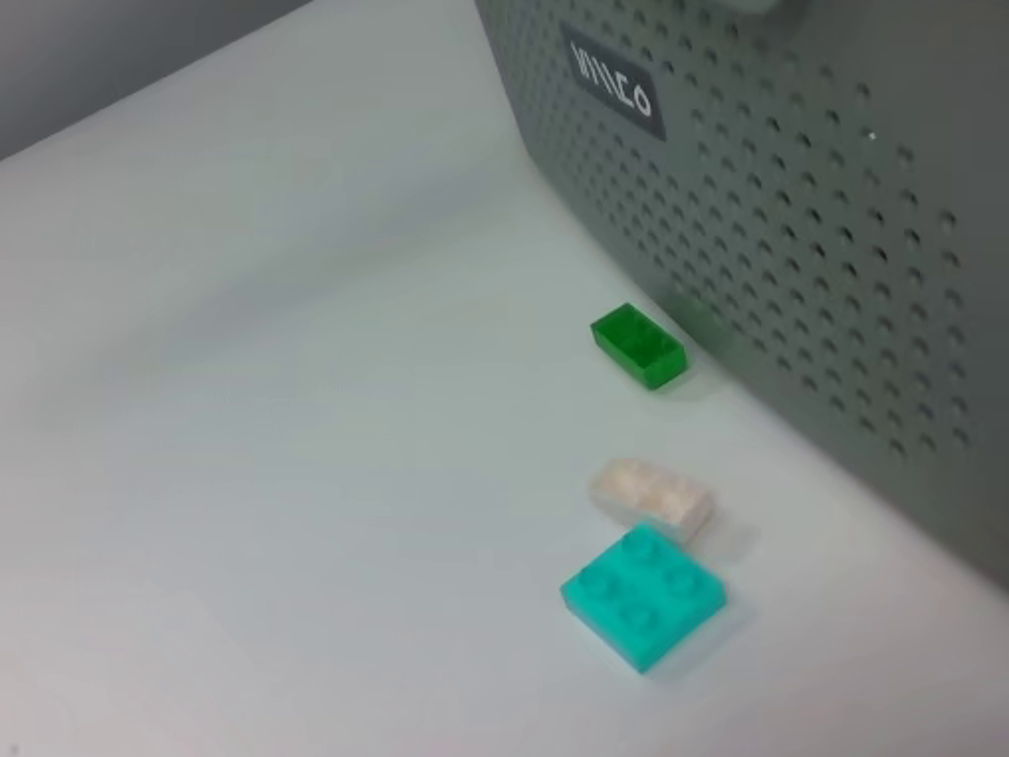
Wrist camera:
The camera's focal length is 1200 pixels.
the small teal block at [643, 593]-the grey-green storage bin closer to camera: the grey-green storage bin
the green block at [643, 349] width (real): 0.7 inches
the green block at [643, 349] distance from viewpoint: 15.1 inches
the small teal block at [643, 593]_width: 1.3 inches
